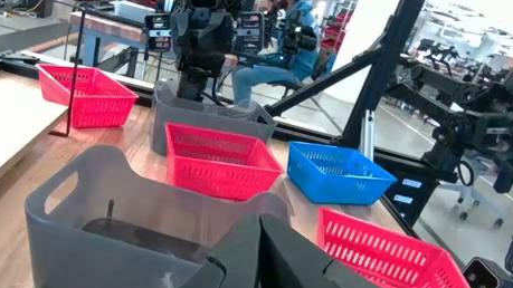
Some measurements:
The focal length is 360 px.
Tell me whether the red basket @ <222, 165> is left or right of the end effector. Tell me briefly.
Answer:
The red basket @ <222, 165>? left.
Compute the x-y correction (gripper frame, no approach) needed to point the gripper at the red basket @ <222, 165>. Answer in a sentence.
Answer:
To center the red basket @ <222, 165> on the tool axis, the gripper moves 23 mm left and 97 mm down.
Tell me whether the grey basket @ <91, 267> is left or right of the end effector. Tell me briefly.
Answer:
The grey basket @ <91, 267>? left.
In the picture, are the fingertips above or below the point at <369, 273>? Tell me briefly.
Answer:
The fingertips appear above the point at <369, 273> in the picture.
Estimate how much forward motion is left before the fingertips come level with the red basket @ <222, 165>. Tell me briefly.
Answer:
Something like 335 mm.
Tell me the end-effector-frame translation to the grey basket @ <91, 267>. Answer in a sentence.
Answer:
Move 109 mm left, 96 mm down and 116 mm forward.
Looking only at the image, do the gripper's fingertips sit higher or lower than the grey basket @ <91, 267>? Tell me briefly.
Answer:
In the image, the gripper's fingertips appear higher than the grey basket @ <91, 267>.
